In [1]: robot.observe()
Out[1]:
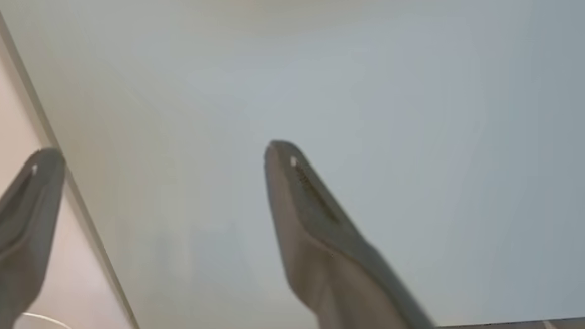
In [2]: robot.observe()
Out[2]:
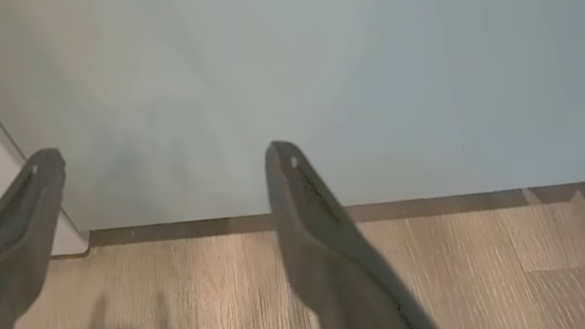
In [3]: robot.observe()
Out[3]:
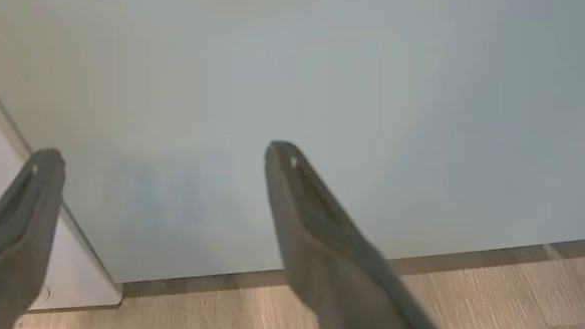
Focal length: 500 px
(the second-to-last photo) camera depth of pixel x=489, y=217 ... 52.3 cm
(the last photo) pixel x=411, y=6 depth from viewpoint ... 23.4 cm
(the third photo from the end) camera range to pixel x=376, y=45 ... 27.4 cm
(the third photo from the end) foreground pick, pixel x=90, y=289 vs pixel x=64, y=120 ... pixel x=64, y=120
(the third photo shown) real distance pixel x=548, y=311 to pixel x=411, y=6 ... 39.4 cm
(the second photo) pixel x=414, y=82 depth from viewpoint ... 29.2 cm
